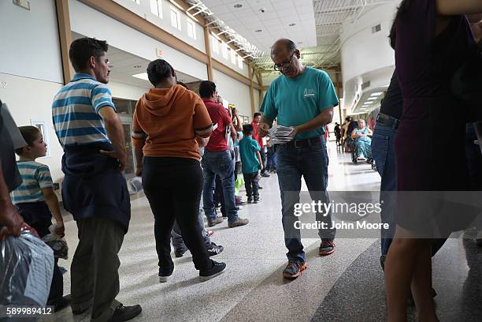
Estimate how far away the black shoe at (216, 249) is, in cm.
263.3
